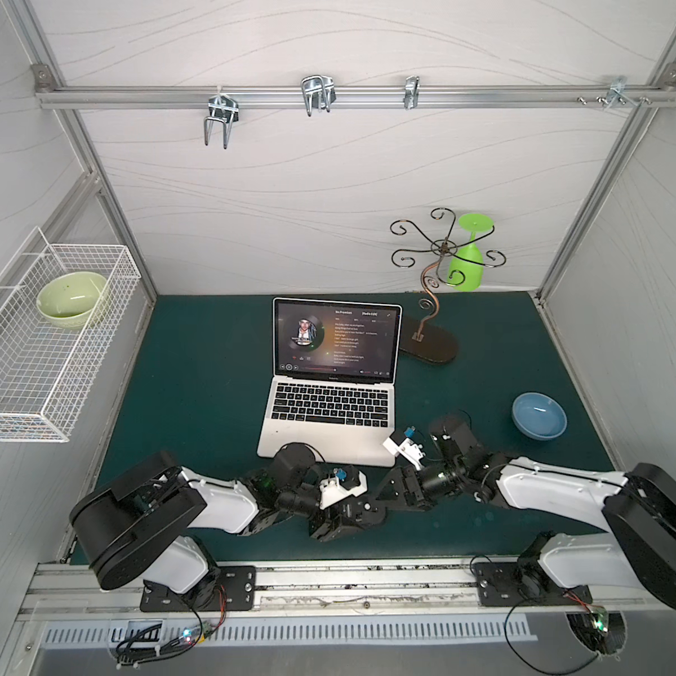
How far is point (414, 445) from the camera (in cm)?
80.4
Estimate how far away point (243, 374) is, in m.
1.05
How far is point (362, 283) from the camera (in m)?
1.24
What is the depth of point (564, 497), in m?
0.53
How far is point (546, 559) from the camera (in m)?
0.64
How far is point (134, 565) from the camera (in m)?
0.44
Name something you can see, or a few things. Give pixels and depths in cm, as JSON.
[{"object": "aluminium base rail", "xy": [439, 592], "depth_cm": 75.3}, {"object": "blue bowl", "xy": [539, 416], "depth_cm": 97.5}, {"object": "white wire basket", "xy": [60, 307], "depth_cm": 75.7}, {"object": "brown copper cup holder stand", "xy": [422, 338], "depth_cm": 111.6}, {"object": "white slotted cable duct", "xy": [351, 632], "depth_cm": 71.6}, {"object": "silver laptop", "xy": [335, 378], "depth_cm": 103.4}]
